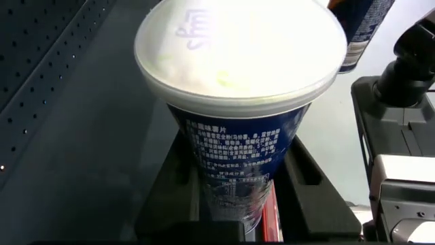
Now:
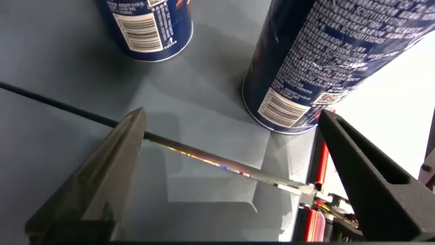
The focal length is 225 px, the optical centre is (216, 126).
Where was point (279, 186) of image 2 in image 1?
out of view
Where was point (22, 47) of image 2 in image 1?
[24, 218]
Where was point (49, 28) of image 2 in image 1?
[43, 195]
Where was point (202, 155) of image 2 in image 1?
out of view
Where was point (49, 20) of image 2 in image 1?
[42, 188]
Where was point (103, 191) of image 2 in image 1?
on the gripper
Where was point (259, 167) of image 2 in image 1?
out of view
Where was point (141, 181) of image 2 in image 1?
out of view
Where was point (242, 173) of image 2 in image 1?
out of view
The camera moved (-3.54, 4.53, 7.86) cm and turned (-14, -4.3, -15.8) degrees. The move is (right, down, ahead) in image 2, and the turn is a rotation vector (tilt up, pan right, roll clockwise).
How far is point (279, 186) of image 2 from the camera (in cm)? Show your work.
Match in image 1: out of view, so can't triangulate
Estimated depth ≈ 15.4 cm
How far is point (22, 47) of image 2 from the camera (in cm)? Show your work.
Match in image 1: (24, 218)
Lens distortion: small
Corrected for the turn = (24, 218) rotated by (14, 4.3, 15.8) degrees = (49, 109)
Shift in y = 109 - 47 = 62 px
Pixels from centre = 109 - 126 = -17 px
Depth = (focal length × move down - pixels from centre × move ahead) / shift = (225 × 4.53 - (-17) × 7.86) / 62 = (1019.25 - (-133.62)) / 62 = 1152.87 / 62 = 18.6 cm
